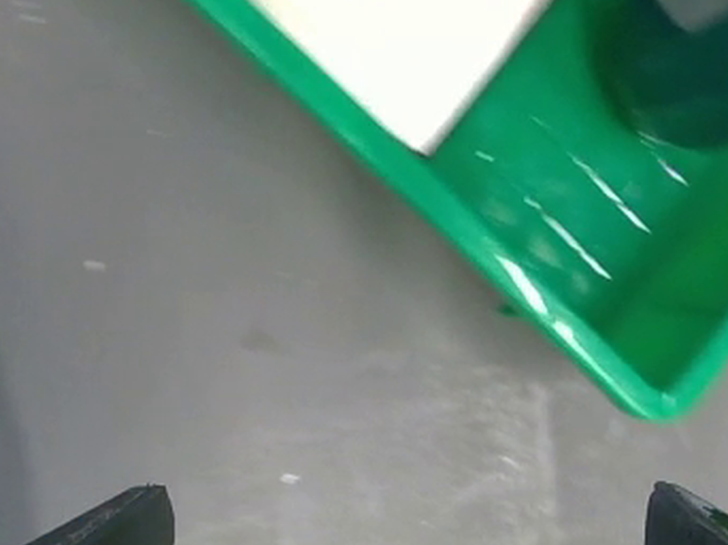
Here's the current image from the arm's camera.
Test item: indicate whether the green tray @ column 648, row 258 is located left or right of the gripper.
right
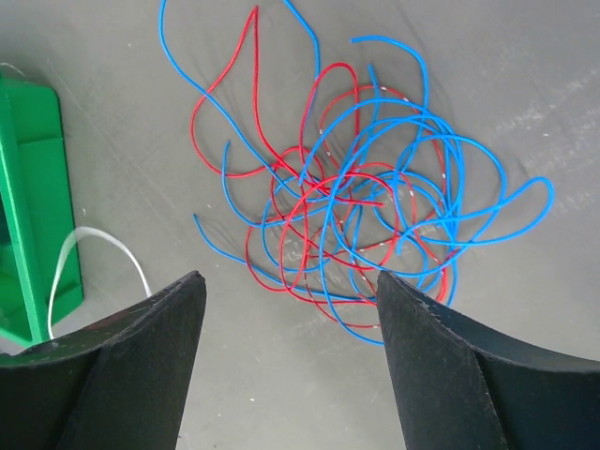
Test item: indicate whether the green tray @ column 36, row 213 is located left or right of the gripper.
left
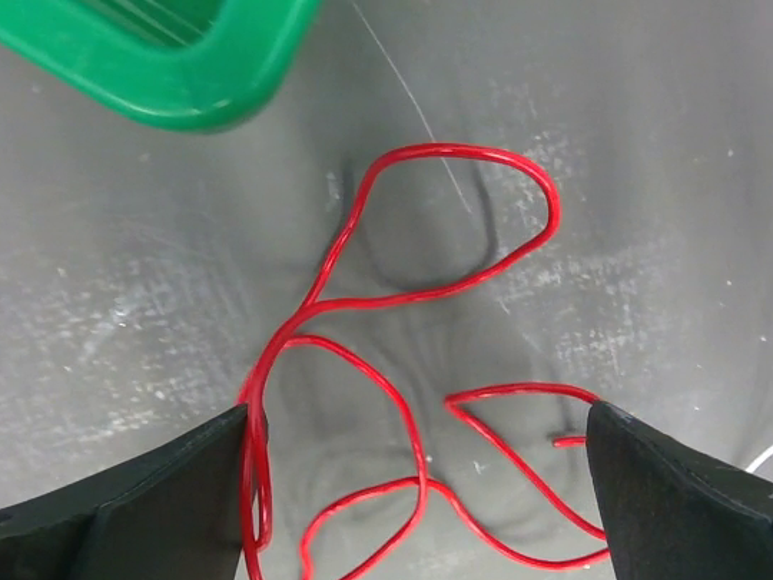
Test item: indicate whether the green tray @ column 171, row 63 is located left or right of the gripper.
left
